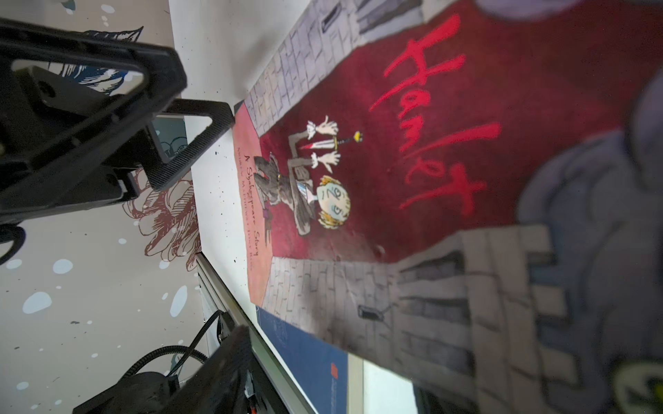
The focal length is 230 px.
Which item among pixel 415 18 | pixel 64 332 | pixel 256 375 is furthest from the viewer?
pixel 64 332

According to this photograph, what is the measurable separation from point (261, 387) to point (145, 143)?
23.3 cm

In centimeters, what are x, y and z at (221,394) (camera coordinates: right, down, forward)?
(-3.3, 5.4, 7.0)

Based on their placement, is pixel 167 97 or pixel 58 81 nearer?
pixel 167 97

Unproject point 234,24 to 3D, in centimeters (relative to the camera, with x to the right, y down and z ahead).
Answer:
(-7.6, -13.5, 18.7)

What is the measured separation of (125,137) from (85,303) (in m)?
0.516

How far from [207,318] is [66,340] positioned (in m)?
0.220

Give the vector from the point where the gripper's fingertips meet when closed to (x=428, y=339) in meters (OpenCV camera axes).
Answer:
(0.032, -0.010, -0.020)

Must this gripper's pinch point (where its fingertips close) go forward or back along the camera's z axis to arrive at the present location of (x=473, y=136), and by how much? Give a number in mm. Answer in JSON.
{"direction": "back", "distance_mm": 36}

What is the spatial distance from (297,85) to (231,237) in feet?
0.741

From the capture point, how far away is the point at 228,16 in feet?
0.641

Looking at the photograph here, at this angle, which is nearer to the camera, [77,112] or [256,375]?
[77,112]

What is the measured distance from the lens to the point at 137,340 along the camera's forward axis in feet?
1.567

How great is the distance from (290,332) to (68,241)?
1.562 feet

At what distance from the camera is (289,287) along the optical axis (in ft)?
0.462

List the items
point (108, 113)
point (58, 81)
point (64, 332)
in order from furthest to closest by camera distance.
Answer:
point (64, 332)
point (58, 81)
point (108, 113)

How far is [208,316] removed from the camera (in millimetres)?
484

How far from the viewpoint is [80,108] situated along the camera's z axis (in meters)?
0.134

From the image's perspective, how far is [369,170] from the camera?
8.2cm

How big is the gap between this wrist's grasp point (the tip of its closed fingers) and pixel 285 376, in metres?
0.173

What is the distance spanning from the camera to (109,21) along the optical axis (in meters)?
0.384

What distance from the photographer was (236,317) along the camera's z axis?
0.321m

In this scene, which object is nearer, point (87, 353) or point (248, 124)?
point (248, 124)

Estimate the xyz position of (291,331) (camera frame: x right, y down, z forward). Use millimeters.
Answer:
(-26, 83, 160)

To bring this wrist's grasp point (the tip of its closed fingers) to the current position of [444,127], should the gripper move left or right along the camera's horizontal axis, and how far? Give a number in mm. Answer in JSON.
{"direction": "right", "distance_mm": 31}

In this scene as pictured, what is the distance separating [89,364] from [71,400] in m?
0.062

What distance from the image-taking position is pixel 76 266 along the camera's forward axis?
404 mm
